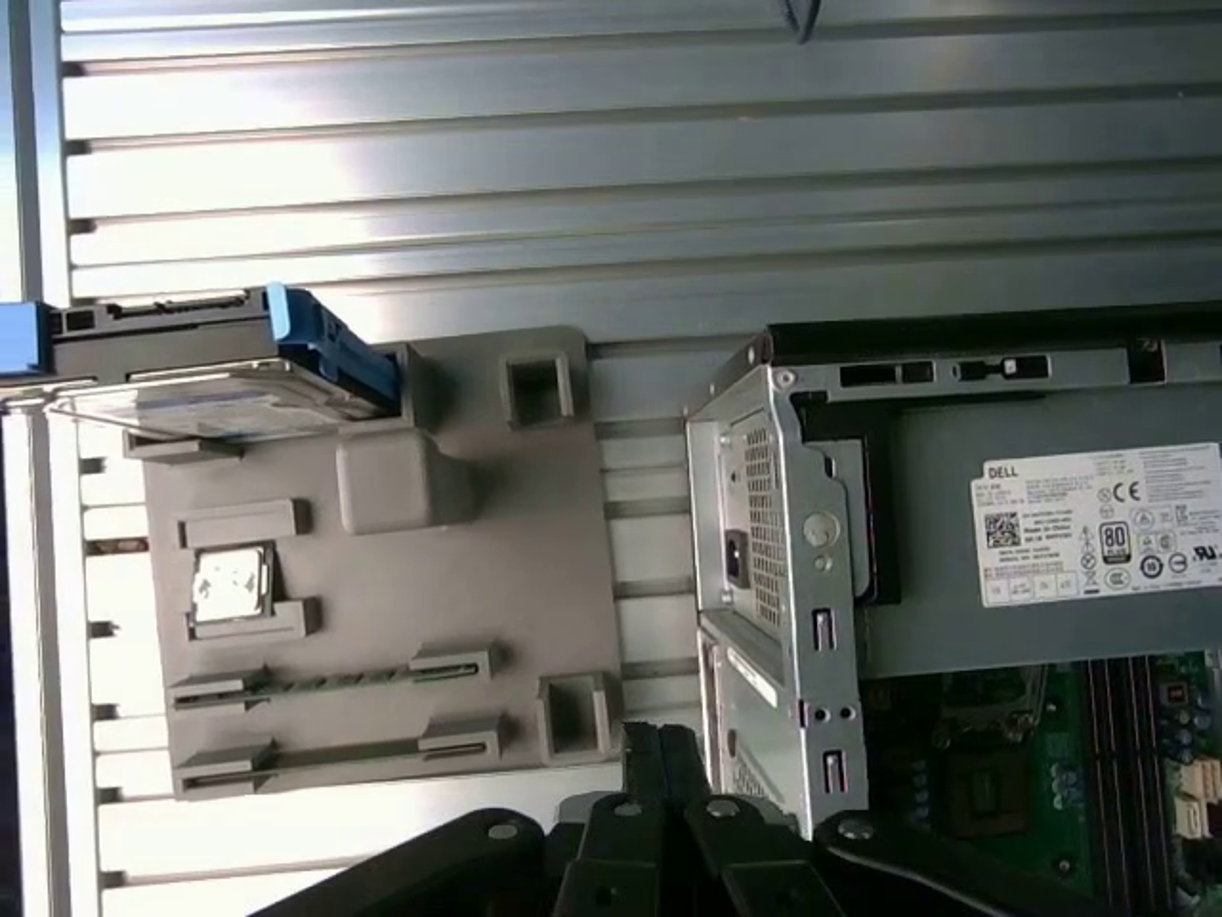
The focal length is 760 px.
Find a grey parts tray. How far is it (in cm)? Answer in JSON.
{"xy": [417, 574], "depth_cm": 36.3}
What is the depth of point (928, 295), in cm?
38.4
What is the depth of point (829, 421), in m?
0.208
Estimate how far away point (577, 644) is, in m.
0.365
